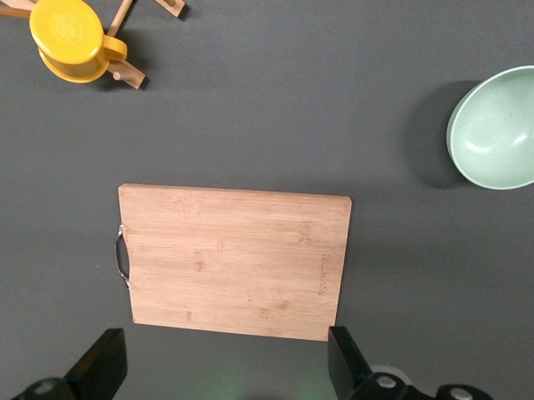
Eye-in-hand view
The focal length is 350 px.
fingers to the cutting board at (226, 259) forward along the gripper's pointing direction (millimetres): 356
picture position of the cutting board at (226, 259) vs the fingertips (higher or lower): higher
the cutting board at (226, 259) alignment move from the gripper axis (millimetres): left by 26, then down by 31
